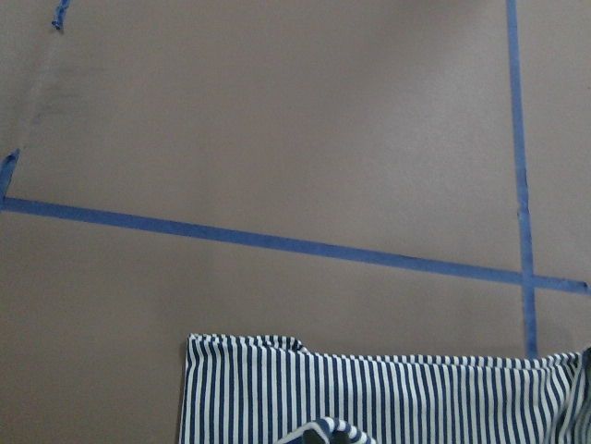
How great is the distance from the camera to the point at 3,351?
0.922ft

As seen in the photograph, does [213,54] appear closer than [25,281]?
No

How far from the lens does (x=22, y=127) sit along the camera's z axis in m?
0.325

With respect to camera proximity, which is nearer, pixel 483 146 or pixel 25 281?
pixel 25 281

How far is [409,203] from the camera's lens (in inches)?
13.43

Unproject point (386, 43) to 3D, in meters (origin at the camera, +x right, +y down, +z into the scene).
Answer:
(0.080, -0.160, 0.381)

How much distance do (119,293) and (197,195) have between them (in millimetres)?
89

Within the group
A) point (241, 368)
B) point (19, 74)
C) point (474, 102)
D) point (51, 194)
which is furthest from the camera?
point (474, 102)

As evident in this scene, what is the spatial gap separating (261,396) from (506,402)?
0.169 metres

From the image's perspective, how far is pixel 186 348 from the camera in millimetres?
293

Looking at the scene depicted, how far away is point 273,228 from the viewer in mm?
323

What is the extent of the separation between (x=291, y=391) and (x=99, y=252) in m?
0.166

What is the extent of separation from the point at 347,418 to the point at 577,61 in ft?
1.245

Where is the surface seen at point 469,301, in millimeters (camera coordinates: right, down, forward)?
(131, 58, 324)

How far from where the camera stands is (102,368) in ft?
0.934

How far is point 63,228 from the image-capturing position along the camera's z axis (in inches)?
12.10

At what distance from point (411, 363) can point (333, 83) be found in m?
0.231

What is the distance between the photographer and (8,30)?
0.346m

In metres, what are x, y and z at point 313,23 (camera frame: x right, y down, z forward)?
(0.015, -0.177, 0.379)

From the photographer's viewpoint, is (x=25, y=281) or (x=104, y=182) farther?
(x=104, y=182)

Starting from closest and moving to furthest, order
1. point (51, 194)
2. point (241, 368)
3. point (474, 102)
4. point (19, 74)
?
point (241, 368), point (51, 194), point (19, 74), point (474, 102)

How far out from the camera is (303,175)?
0.338 metres

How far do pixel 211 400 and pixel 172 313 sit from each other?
65 mm
